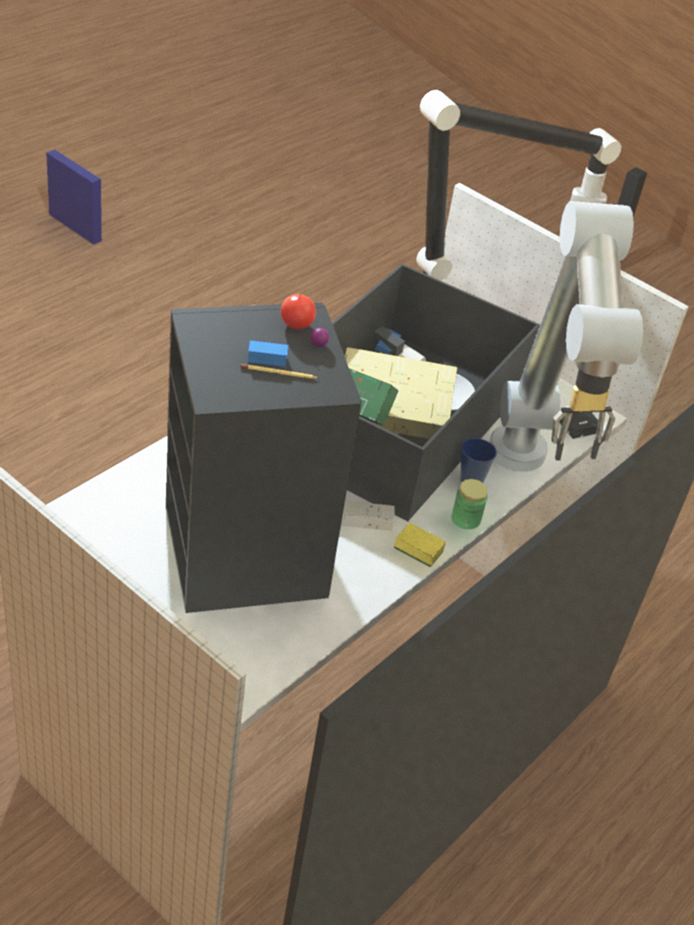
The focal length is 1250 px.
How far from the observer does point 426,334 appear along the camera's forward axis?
3288 millimetres

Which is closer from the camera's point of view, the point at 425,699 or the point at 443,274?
the point at 425,699

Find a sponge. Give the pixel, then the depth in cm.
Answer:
(419, 545), 273.1 cm

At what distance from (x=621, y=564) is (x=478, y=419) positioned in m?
0.51

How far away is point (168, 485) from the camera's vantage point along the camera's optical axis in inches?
106.89

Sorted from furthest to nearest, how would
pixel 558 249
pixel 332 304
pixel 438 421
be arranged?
pixel 332 304
pixel 558 249
pixel 438 421

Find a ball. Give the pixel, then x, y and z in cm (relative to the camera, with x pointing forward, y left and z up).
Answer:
(320,337), at (236.0, 5.0, 23.7)

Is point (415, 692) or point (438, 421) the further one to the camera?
point (438, 421)

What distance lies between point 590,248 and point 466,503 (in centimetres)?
64.2

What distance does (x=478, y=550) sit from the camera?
13.062ft

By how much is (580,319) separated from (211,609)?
94.3cm

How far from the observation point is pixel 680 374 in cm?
496.1

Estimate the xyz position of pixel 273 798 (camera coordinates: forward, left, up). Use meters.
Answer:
(3.321, 0.196, -0.894)

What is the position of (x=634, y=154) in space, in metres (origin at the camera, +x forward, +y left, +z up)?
(5.741, -1.325, 1.420)

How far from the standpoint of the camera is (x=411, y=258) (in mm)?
5350

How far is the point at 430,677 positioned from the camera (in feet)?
7.82

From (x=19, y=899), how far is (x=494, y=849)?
1.21 metres

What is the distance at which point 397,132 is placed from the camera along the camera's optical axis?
6185 mm

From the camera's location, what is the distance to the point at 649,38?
546.8cm
